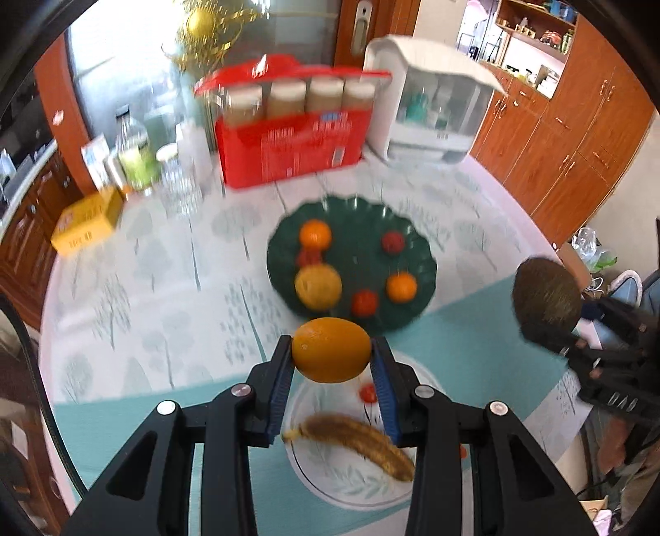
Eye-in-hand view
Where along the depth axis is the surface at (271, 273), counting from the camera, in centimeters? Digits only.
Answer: 31.8
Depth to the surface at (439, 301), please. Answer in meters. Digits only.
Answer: 0.349
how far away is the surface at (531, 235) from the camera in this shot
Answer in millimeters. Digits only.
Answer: 469
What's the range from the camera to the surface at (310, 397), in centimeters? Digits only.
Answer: 26.8
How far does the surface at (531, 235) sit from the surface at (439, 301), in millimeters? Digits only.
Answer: 381
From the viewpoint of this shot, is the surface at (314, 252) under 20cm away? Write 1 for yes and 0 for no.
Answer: 0
